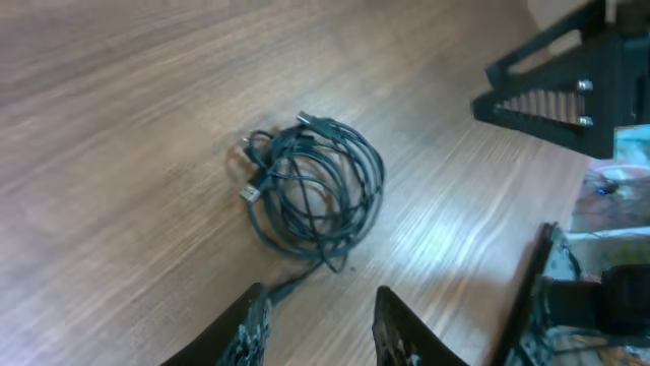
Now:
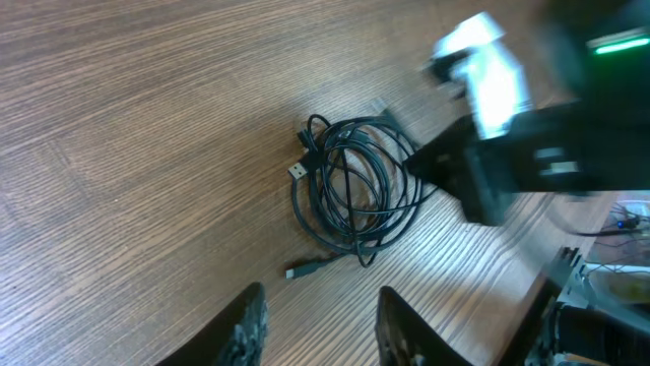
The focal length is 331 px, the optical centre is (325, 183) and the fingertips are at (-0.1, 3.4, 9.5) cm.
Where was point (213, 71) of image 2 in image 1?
[166, 105]
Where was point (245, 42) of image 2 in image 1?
[194, 72]
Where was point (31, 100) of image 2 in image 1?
out of view
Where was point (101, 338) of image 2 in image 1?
out of view
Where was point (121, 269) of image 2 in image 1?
[95, 317]
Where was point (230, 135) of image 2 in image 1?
[192, 165]
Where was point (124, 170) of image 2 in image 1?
[85, 216]
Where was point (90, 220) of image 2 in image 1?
[55, 271]
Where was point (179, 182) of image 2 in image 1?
[144, 219]
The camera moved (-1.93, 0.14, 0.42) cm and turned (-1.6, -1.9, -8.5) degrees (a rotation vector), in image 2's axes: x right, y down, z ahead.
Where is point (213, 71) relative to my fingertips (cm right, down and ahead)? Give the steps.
In image 1: (166, 105)
Lens distortion: small
Without the rotation = (166, 105) rotated by (1.6, 1.9, 8.5) degrees = (192, 75)
Shift in x = 192 − 213 = -21 px
Pixels from centre = 192 − 325 = -133 px
Depth = (focal length × move right − pixels from centre × move ahead) / shift = (331 × (-1.93) − (-133) × 0.42) / (-21) = (-638.83 − (-55.86)) / (-21) = -582.97 / (-21) = 27.8 cm
Right of the camera = (x − centre x) × depth / focal length = (213 − 325) × 27.8 / 331 = -9.4 cm
Down from the camera = (y − centre y) × depth / focal length = (71 − 183) × 27.8 / 331 = -9.4 cm
From the fingertips = (right, down, depth) − fingertips = (-9.4, -9.4, 27.8) − (-0.1, 3.4, 9.5) = (-9.3, -12.8, 18.3) cm
Between the fingers? no
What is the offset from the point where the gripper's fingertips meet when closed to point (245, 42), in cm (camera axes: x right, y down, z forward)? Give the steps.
In image 1: (194, 72)
Lens distortion: small
Without the rotation = (194, 72) rotated by (1.6, 1.9, 8.5) degrees = (224, 46)
Shift in x = 224 − 245 = -21 px
Pixels from centre = 224 − 325 = -101 px
Depth = (focal length × move right − pixels from centre × move ahead) / shift = (331 × (-1.93) − (-101) × 0.42) / (-21) = (-638.83 − (-42.42)) / (-21) = -596.41 / (-21) = 28.4 cm
Right of the camera ≈ -7.0 cm
Down from the camera ≈ -12.3 cm
From the fingertips = (right, down, depth) − fingertips = (-7.0, -12.3, 28.4) − (-0.1, 3.4, 9.5) = (-6.9, -15.7, 18.9) cm
Between the fingers? no
